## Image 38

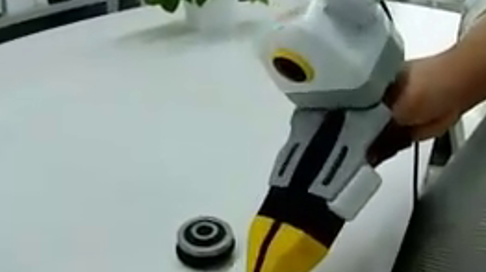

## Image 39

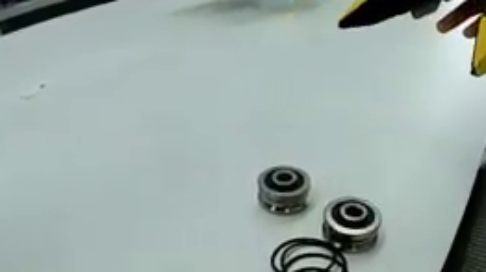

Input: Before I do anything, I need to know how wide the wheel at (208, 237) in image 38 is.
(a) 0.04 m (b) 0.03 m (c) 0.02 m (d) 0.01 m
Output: a
